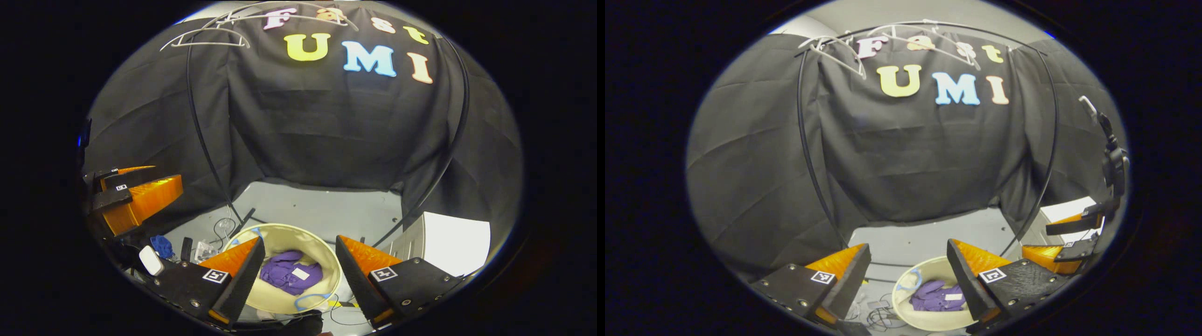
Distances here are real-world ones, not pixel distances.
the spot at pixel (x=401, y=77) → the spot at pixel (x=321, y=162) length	896 millimetres
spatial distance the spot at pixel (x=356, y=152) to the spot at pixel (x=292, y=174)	543 millimetres
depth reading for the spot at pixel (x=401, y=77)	565 millimetres
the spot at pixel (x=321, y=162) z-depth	1081 millimetres
